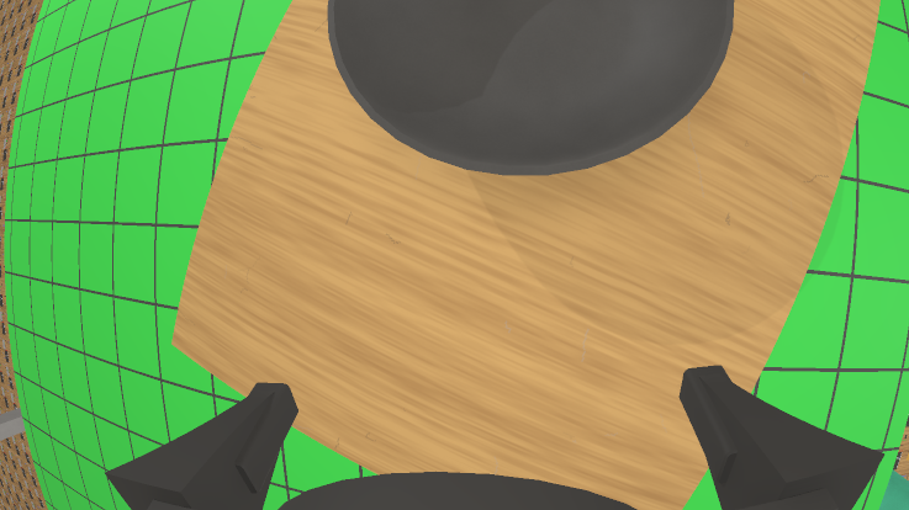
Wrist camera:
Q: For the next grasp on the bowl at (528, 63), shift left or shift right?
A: Right!
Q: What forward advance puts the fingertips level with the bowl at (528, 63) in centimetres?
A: About 12.8 centimeters along the axis.
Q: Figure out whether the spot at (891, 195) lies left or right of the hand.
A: Going by the photo, right.
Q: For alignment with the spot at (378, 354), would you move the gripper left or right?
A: The answer is left.
